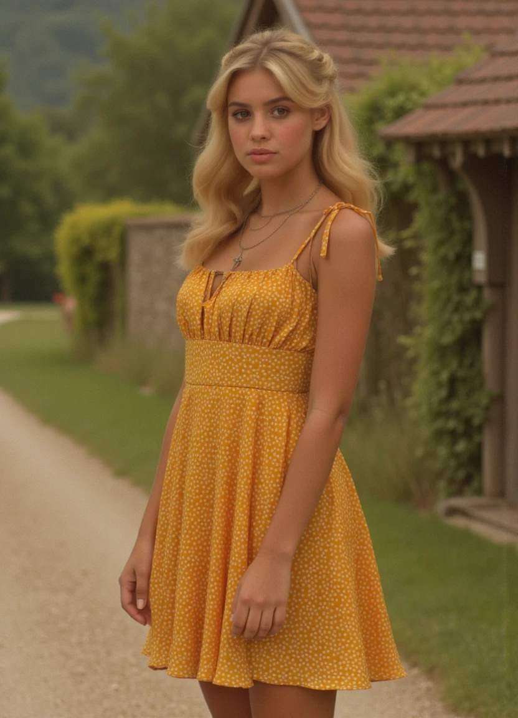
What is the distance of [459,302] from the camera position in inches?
276

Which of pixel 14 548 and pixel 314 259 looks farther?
pixel 14 548

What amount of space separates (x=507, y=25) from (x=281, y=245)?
11.0m

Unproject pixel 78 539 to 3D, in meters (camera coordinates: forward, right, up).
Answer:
(6.91, -1.10, -1.10)

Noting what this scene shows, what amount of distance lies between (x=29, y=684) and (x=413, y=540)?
253 centimetres

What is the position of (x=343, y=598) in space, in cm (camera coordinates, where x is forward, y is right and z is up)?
(226, 17, -48)

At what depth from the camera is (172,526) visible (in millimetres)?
2428

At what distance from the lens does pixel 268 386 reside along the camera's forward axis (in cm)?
231

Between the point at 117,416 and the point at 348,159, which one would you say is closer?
the point at 348,159

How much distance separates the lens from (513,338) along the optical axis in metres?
6.80

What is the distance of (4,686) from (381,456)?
376 cm

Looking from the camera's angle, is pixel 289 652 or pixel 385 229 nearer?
pixel 289 652

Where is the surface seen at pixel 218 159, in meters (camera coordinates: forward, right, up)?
(2.55, -0.09, 0.45)

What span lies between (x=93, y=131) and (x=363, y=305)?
57.3 metres

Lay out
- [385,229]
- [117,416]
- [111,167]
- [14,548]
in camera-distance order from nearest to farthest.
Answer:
[14,548] < [385,229] < [117,416] < [111,167]

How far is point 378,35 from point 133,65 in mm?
45980

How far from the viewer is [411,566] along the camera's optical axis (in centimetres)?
570

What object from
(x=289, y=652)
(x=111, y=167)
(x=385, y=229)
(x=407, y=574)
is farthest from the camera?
(x=111, y=167)

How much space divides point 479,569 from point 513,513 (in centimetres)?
125

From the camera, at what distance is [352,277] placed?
219 centimetres

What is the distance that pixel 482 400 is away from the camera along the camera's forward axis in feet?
22.6

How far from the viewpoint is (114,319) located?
18031 mm

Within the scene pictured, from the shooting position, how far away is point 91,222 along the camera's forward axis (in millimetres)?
17938
